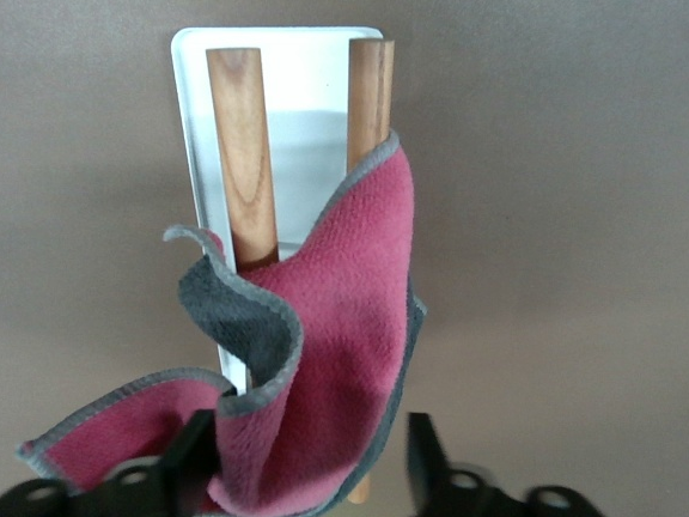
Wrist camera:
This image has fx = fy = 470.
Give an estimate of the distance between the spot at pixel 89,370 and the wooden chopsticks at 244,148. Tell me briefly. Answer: approx 25.7 cm
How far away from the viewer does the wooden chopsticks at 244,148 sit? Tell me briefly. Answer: I'd estimate 13.4 cm.
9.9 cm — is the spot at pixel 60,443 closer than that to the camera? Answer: no
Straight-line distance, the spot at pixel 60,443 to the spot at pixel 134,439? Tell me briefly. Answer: About 2.8 cm, straight-line.
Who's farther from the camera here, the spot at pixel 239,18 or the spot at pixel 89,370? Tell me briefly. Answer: The spot at pixel 89,370 is further.
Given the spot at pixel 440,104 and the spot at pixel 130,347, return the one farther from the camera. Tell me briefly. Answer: Farther: the spot at pixel 130,347
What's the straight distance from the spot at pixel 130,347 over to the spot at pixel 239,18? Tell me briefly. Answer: Just about 21.7 cm.
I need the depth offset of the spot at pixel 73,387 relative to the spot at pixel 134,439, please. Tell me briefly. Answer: I'd say 13.5 cm.
